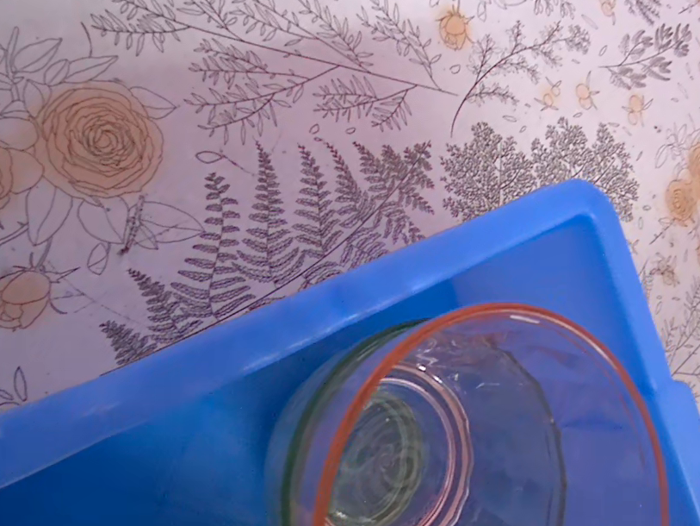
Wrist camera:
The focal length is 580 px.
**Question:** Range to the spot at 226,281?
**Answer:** 238 mm

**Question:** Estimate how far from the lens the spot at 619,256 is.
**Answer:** 188 mm

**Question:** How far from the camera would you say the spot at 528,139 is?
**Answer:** 309 mm

